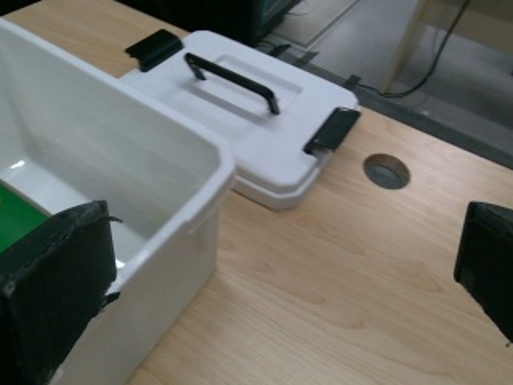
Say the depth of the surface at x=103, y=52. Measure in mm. 457 mm
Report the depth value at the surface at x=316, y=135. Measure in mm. 330 mm
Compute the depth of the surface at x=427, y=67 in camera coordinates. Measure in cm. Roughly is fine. 160 cm
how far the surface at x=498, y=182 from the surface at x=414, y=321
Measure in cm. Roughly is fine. 20 cm
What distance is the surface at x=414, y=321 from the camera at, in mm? 267 mm
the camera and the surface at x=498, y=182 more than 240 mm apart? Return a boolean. true
